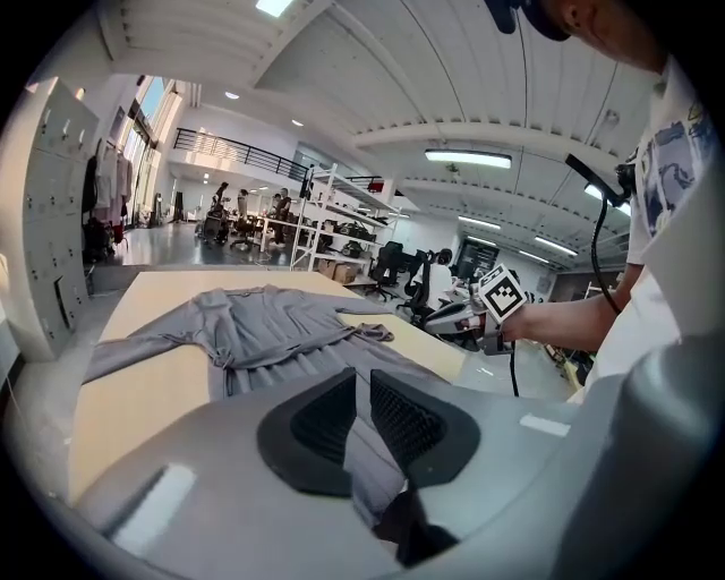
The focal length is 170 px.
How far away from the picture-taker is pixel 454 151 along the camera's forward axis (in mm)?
1674

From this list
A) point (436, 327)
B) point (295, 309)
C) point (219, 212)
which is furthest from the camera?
point (219, 212)

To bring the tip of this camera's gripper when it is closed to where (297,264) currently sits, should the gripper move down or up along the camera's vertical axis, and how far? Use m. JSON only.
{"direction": "up", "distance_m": 0.489}

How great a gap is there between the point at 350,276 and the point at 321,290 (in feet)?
7.689

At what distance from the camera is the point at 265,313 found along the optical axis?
0.489m

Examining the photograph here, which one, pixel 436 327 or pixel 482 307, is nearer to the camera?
pixel 482 307

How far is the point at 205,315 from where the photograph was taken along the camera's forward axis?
0.372 metres

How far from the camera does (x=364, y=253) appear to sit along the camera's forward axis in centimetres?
367.5

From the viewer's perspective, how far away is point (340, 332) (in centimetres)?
49.3

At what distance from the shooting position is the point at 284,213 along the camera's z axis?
385.8 cm

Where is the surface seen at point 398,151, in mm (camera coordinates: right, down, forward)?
(701, -2545, 2640)

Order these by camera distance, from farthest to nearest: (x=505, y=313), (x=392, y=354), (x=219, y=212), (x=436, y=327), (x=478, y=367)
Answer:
(x=219, y=212) > (x=478, y=367) > (x=392, y=354) > (x=436, y=327) > (x=505, y=313)

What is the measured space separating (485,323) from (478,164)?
3326 mm

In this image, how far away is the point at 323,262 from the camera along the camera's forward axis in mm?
2901

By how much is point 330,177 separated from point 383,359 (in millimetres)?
2465

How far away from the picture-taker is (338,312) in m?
0.656

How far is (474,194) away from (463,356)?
12.744 feet

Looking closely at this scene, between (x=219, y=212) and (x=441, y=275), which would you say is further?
(x=219, y=212)

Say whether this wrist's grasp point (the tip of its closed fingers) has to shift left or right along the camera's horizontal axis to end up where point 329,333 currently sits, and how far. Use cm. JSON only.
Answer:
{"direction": "left", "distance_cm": 9.7}

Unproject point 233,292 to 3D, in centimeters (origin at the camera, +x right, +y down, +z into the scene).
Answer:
(-46.9, 1.8, 55.0)

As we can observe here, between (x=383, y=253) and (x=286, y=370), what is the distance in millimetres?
2879

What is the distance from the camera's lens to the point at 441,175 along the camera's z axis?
10.119 feet

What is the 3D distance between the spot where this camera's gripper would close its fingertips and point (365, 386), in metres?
0.274

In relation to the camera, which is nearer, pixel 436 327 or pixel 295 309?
pixel 436 327

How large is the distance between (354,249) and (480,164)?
2.747m

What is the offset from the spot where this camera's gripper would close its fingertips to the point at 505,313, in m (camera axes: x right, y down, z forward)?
(0.239, -0.010, 0.128)

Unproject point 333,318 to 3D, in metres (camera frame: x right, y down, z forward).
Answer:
(-0.091, 0.105, 0.572)
